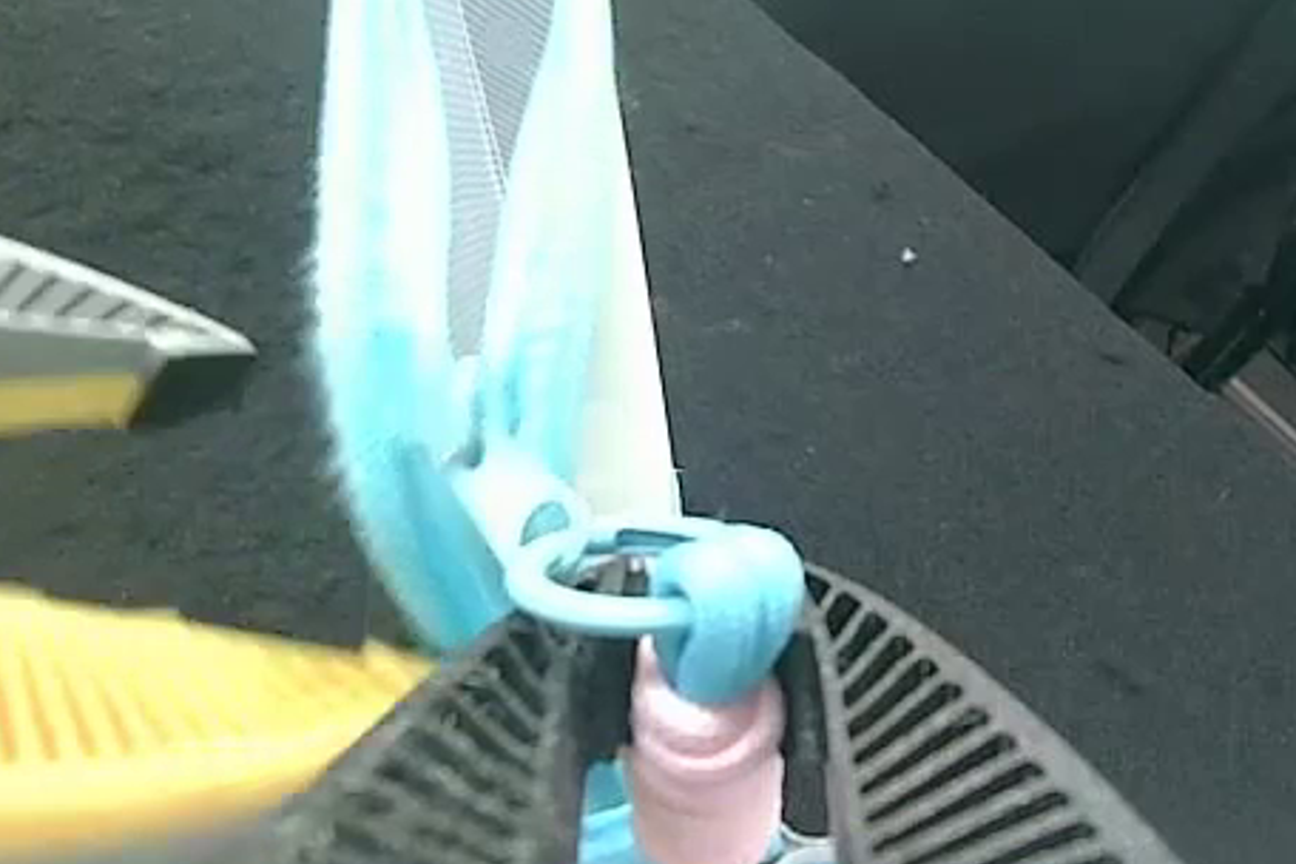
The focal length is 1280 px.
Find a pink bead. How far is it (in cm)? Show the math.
Location: (706, 774)
Edges: (626, 759), (779, 763)
Apparent size = √((779 - 626)² + (763 - 759)²) = 153 px
True size ≈ 1.5 cm
Depth = focal length × true size / apparent size = 1280 × 1.5 / 153 = 12.5 cm
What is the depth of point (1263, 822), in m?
0.358
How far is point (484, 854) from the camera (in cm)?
9.1
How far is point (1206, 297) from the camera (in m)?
0.975
